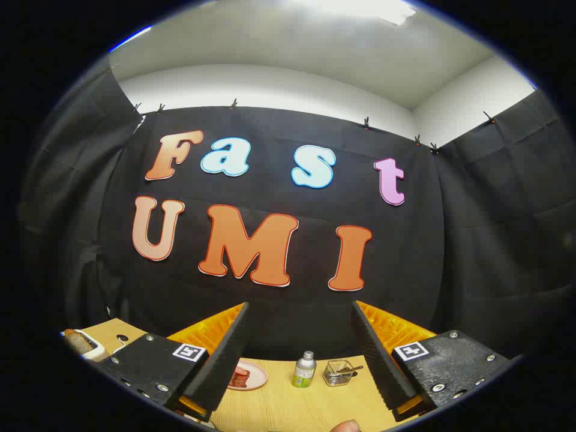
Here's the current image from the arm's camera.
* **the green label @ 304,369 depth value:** 37.0 cm
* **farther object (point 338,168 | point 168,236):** point 338,168
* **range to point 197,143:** 89.8 cm
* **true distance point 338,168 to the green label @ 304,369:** 92.7 cm
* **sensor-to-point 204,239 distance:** 76.5 cm
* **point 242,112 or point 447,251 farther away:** point 242,112
